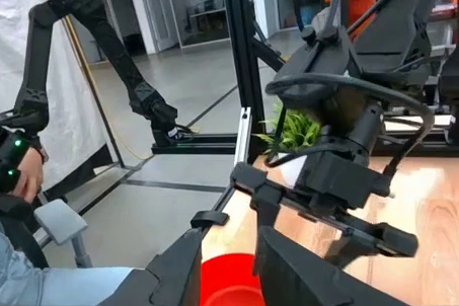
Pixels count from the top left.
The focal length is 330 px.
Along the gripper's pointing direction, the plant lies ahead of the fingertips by 39.3cm.
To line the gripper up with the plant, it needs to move 14.6cm right.
